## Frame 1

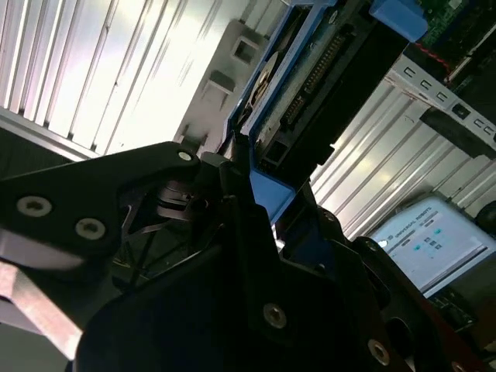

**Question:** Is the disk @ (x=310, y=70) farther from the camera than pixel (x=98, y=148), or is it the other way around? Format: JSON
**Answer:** {"estimate": "pixel (x=98, y=148)"}

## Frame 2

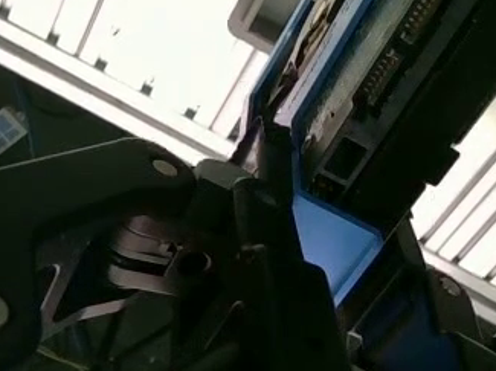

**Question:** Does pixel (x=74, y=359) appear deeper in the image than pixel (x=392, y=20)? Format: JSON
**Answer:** {"estimate": true}

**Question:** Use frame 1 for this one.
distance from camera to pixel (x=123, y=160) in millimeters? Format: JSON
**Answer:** {"estimate_mm": 91}

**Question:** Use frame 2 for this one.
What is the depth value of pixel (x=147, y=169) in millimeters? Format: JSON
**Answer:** {"estimate_mm": 107}

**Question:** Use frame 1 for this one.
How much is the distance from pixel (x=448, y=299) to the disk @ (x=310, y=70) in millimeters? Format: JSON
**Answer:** {"estimate_mm": 2147}

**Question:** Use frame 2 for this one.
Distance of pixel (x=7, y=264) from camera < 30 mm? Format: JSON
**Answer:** {"estimate": false}

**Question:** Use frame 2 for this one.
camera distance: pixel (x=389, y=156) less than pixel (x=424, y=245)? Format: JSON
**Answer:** {"estimate": true}

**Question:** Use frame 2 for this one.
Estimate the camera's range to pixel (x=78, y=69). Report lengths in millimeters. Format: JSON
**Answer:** {"estimate_mm": 499}

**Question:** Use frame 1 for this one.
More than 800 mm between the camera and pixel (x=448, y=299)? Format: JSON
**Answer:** {"estimate": true}

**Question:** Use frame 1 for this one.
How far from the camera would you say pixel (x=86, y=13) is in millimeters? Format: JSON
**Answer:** {"estimate_mm": 419}

